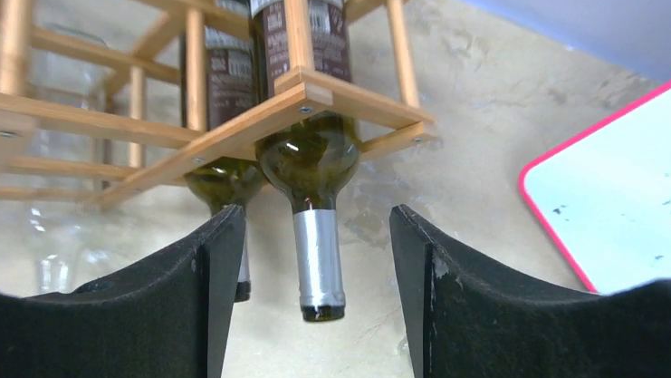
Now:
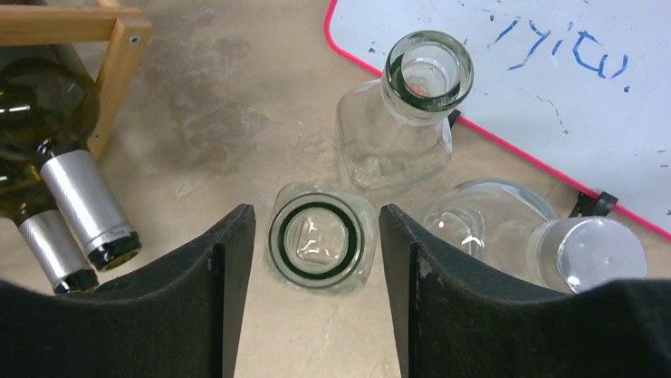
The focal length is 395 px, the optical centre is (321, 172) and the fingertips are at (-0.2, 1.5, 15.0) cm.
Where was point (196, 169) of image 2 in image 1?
[349, 227]
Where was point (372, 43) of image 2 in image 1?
[561, 206]
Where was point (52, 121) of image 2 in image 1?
[322, 173]
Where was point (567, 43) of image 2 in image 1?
out of view
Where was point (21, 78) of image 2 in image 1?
[326, 132]
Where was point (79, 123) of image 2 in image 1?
[336, 184]
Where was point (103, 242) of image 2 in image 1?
[325, 303]
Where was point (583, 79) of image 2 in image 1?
out of view
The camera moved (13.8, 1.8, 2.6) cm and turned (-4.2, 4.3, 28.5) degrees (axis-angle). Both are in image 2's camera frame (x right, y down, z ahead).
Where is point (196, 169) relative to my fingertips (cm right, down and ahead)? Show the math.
Match in image 1: (349, 227)
Lens distortion: small
Without the rotation = (349, 227) rotated by (4.2, -4.3, -28.5) degrees = (336, 186)
Disparity in x = 336 - 196 = 140 px
Pixels from centre = 336 - 321 = 15 px
Depth = (focal length × move right - pixels from centre × move ahead) / disparity = (395 × 13.8 - 15 × 2.6) / 140 = (5451 - 39) / 140 = 5412 / 140 = 38.7 cm
Right of the camera = (x - centre x) × depth / focal length = (196 - 321) × 38.7 / 395 = -12.2 cm
Down from the camera = (y - centre y) × depth / focal length = (169 - 172) × 38.7 / 395 = -0.3 cm
From the fingertips = (right, down, depth) - fingertips = (-12.2, -0.3, 38.7) - (-0.2, 1.5, 15.0) = (-12.0, -1.8, 23.7) cm
Would closing now pinch that exact spot? no
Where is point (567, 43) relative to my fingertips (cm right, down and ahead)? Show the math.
Match in image 1: out of view, so can't triangulate
Estimated depth ≈ 29.4 cm
Right of the camera ≈ 18.6 cm
Down from the camera ≈ -9.7 cm
From the fingertips = (right, down, depth) - fingertips = (18.6, -9.7, 29.4) - (-0.2, 1.5, 15.0) = (18.8, -11.2, 14.4) cm
Would closing now pinch that exact spot? no
